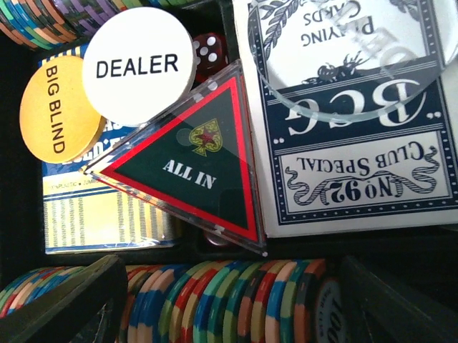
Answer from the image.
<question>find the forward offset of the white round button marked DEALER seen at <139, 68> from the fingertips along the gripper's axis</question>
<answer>around 4.1 cm</answer>
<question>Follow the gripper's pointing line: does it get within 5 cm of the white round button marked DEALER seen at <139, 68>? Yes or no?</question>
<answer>no</answer>
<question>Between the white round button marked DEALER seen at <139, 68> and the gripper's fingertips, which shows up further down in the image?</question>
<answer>the gripper's fingertips</answer>
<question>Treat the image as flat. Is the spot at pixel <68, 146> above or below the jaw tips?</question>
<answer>above</answer>
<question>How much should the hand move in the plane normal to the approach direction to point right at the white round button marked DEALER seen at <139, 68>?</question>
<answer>3.6 cm left, then 6.2 cm up</answer>
